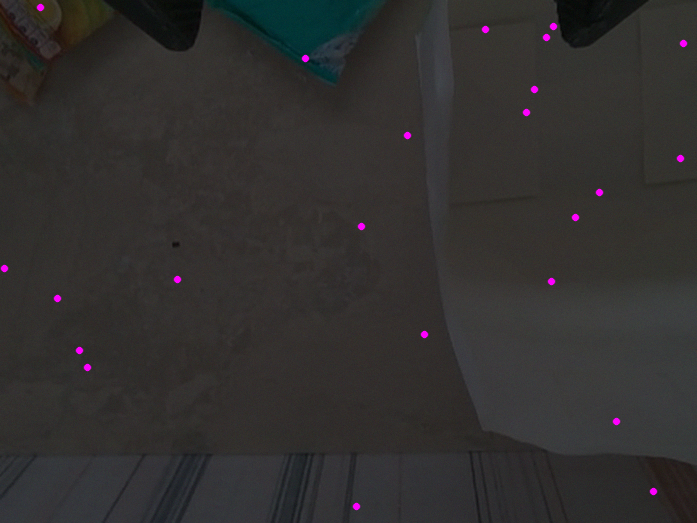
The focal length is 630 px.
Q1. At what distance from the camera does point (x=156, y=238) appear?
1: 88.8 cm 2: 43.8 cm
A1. 2

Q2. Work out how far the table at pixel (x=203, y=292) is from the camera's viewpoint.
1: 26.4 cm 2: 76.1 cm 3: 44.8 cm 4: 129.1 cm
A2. 3

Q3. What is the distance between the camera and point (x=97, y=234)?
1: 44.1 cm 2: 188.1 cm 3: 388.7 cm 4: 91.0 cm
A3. 1

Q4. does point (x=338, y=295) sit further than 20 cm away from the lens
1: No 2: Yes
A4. 2

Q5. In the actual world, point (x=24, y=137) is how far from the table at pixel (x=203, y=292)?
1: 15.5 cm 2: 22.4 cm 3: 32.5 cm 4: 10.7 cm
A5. 1

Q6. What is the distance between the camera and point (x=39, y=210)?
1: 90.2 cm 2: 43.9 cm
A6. 2

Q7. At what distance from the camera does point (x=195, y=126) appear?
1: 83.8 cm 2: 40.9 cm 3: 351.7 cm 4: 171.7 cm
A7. 2

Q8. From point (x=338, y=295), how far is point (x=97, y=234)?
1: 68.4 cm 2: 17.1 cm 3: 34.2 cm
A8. 2

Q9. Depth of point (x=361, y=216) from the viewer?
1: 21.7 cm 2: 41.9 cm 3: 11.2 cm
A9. 2

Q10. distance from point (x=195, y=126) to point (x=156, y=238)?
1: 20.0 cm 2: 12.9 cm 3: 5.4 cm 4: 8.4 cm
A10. 4

